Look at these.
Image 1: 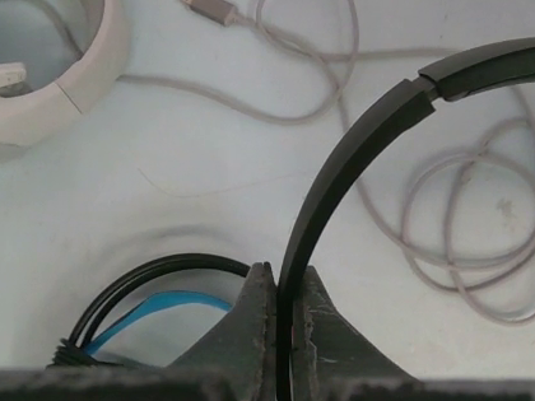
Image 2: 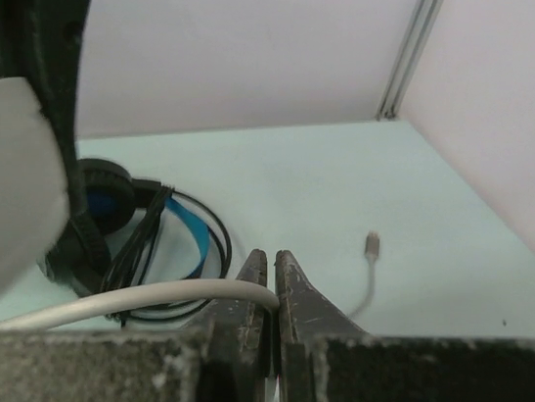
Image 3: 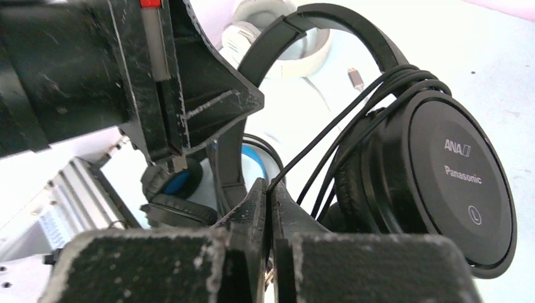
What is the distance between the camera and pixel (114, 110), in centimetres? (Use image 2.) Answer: The depth is 72.2 centimeters.
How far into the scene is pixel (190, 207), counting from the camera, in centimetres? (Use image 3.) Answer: Looks like 37.8 centimeters.
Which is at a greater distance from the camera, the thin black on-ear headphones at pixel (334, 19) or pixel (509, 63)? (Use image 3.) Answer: Pixel (509, 63) is deeper.
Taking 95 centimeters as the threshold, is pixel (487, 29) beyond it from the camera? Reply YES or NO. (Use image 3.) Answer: NO
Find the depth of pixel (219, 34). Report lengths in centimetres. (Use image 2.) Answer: It's about 69.1 centimeters away.
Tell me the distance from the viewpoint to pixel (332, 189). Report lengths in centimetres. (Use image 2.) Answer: It's roughly 65.5 centimeters from the lens.
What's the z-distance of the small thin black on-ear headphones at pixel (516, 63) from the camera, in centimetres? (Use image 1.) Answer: Looks like 9.7 centimeters.
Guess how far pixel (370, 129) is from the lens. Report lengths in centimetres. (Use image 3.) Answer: Its depth is about 11.6 centimeters.
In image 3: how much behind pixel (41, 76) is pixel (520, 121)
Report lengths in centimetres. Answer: Pixel (520, 121) is 29.7 centimeters farther back.
